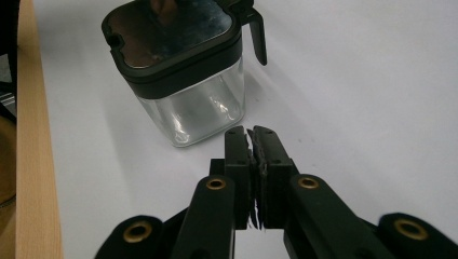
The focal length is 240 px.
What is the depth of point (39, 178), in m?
0.212
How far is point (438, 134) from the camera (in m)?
0.178
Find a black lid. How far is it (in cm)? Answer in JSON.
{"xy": [174, 38], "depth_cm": 12.8}
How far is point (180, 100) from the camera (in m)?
0.144
